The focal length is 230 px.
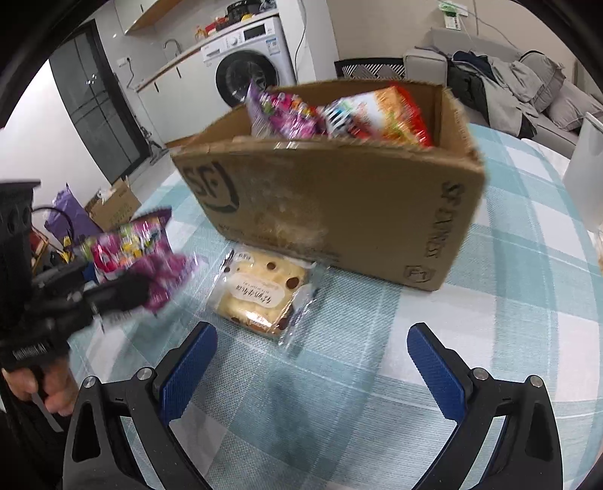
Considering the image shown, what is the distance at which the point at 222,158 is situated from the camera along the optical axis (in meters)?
0.13

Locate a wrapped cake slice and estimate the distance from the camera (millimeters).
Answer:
(260, 294), 164 millimeters

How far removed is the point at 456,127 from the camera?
0.10 metres

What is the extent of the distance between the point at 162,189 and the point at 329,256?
355mm

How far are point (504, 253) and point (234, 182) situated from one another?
0.766ft

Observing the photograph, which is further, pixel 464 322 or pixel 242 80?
pixel 242 80

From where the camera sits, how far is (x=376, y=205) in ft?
0.36

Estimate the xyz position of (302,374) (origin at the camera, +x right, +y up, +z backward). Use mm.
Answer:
(-7, -74, -139)

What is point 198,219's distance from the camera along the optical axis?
0.831 feet

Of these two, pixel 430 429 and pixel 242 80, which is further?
pixel 242 80

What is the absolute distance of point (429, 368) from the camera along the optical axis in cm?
8.1

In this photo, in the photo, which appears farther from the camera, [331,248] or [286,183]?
[331,248]

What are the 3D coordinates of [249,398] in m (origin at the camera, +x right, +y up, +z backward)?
(-0.043, -0.093, -0.133)

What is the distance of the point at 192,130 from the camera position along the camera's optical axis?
1.91 metres

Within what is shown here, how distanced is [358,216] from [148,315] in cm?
21.2

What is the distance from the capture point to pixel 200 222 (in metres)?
0.25

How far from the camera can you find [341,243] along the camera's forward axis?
0.15 meters
